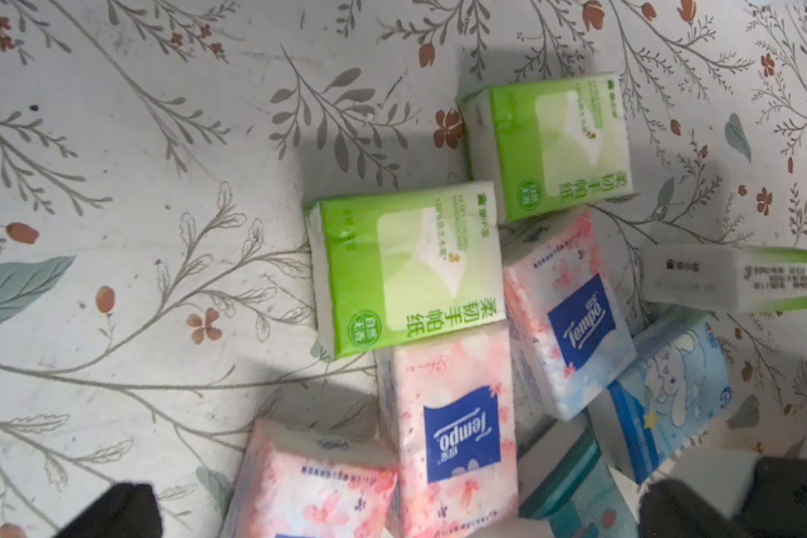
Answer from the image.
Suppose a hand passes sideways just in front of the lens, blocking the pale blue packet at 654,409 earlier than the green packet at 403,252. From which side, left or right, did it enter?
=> right
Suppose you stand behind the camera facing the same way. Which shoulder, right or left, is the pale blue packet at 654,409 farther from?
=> left
